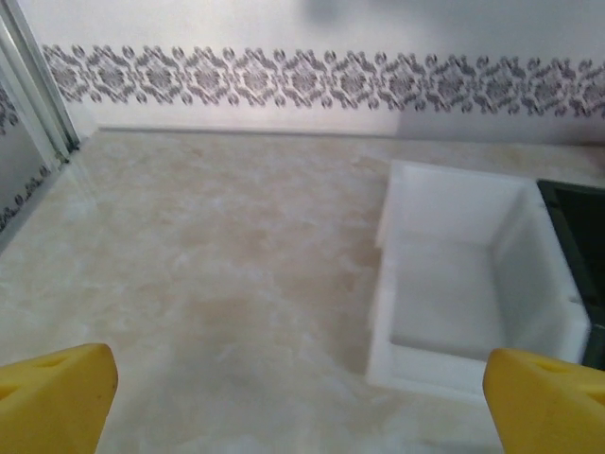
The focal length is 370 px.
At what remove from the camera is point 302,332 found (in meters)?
0.30

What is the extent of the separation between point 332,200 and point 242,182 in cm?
10.6

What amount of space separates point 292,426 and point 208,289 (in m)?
0.13

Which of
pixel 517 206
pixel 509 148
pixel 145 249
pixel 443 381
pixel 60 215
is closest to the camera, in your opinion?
pixel 443 381

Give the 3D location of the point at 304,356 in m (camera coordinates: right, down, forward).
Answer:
(0.007, 0.096, 0.283)

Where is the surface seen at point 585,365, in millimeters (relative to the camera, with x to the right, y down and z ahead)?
(172, 80, 218)

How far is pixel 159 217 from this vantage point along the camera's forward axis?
387 mm

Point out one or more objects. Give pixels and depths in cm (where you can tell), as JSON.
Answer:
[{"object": "black bin", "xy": [581, 236]}, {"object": "white bin", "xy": [473, 274], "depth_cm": 33.5}]

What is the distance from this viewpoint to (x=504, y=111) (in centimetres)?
47.1

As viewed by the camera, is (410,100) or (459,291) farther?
(410,100)

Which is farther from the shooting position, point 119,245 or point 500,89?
point 500,89

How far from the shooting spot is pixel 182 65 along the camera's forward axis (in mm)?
447

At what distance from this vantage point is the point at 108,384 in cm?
9.2

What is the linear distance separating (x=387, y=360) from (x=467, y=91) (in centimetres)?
36.8

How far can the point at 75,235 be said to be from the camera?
0.37m

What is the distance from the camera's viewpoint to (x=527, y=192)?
29.9cm

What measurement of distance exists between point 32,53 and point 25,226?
0.22m

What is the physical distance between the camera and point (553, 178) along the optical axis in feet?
1.44
